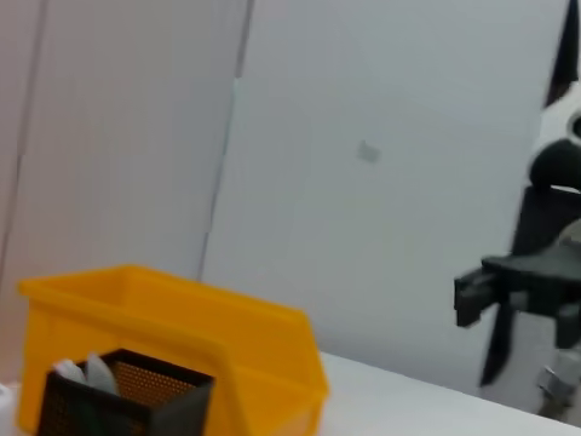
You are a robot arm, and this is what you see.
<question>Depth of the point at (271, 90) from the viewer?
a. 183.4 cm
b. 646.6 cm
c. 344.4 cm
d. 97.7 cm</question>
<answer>d. 97.7 cm</answer>
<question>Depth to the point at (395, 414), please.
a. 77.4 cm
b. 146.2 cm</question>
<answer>a. 77.4 cm</answer>
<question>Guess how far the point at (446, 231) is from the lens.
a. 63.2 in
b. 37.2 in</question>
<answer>b. 37.2 in</answer>
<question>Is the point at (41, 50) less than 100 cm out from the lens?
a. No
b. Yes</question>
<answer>b. Yes</answer>
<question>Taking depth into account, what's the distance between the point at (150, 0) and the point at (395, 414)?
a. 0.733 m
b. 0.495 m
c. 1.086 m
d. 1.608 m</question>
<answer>b. 0.495 m</answer>
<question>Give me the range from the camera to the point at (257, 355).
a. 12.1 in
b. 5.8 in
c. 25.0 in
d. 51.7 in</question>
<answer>c. 25.0 in</answer>
